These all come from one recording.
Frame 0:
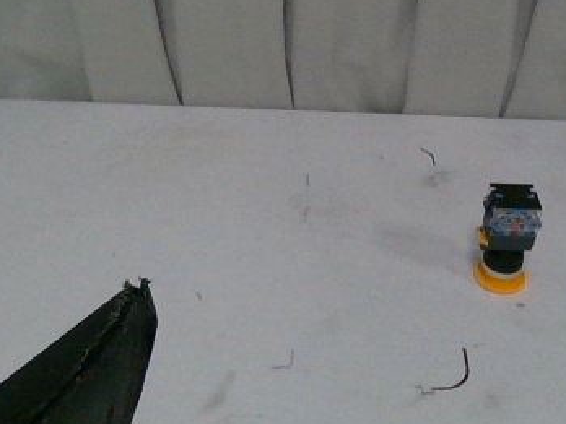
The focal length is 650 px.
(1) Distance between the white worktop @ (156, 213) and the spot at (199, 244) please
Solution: 2.2 inches
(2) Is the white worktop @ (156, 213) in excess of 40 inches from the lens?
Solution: nope
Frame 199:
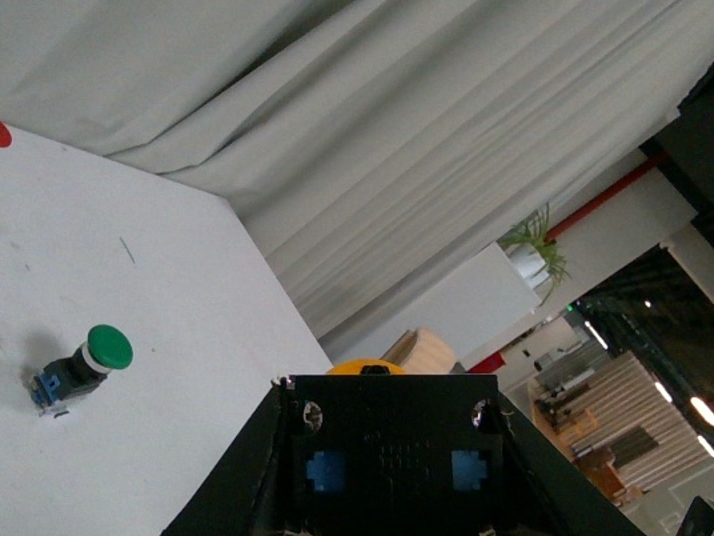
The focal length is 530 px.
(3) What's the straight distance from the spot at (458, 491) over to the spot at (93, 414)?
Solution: 16.5 inches
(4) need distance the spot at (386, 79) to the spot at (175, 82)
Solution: 15.0 inches
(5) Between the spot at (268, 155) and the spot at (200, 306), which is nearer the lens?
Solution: the spot at (200, 306)
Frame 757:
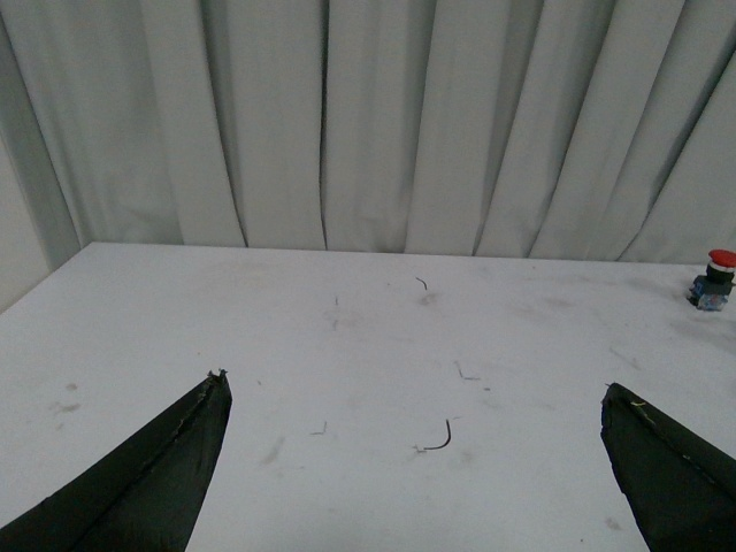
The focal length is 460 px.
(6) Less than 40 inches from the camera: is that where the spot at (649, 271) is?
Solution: yep
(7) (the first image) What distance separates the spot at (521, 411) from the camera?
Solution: 15.3 inches
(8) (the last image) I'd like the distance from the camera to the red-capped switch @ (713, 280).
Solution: 23.2 inches
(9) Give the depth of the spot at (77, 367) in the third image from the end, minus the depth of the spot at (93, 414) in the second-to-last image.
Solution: -13.3 inches
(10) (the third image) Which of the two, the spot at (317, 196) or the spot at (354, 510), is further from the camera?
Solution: the spot at (317, 196)
